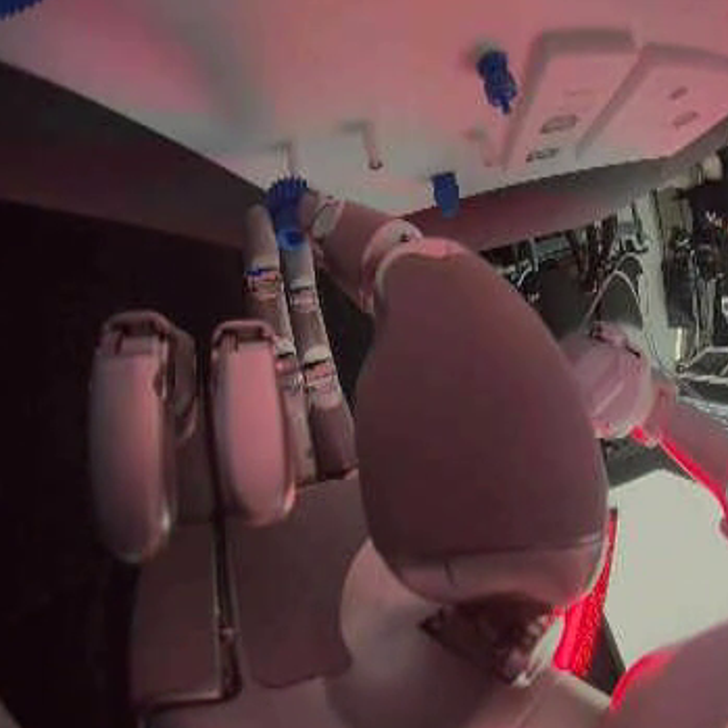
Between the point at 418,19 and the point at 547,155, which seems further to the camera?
the point at 547,155

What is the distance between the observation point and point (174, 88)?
0.223 ft

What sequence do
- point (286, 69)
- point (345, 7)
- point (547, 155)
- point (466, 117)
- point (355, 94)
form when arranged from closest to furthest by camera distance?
point (345, 7) → point (286, 69) → point (355, 94) → point (466, 117) → point (547, 155)

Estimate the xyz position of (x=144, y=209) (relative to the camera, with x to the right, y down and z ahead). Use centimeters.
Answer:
(-15.2, -7.9, 14.5)

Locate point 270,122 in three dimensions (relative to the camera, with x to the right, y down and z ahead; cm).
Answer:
(-4.4, -8.7, 10.4)

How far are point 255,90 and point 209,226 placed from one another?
0.479ft

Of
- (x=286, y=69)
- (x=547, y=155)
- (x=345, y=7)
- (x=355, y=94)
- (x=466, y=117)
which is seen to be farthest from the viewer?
(x=547, y=155)

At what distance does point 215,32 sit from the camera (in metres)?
0.054

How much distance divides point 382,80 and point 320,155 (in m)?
0.057

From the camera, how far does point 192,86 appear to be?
7.1cm

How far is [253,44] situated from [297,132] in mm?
53

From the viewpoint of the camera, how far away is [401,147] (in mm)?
148

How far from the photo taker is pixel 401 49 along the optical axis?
78 millimetres

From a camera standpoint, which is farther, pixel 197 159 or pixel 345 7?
pixel 197 159

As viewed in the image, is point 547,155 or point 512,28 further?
point 547,155

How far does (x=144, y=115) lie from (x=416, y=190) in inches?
7.83

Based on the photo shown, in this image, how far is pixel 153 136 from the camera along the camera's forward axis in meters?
0.090

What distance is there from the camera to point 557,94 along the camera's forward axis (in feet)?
0.307

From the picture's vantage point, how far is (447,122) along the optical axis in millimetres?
128

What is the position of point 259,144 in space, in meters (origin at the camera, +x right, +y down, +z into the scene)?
(-0.054, -0.087, 0.118)

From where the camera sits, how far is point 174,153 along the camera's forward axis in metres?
0.108

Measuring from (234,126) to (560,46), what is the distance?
5.83 inches

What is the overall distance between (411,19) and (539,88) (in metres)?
0.074
